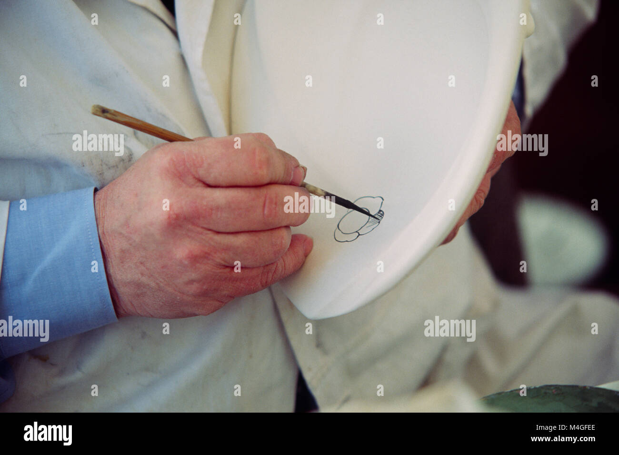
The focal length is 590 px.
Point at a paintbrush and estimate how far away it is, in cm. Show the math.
Pixel: (177, 139)
Edge pixels: (90, 109), (377, 218)
Apparent size = sqrt((377 - 90)**2 + (218 - 109)**2) = 307 px
Actual size ~ 18.5 cm
Distance = focal length * actual size / apparent size = 590 * 18.5 / 307 = 35.6 cm
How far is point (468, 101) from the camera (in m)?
0.356
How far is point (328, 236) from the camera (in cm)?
40.6
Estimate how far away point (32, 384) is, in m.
0.425
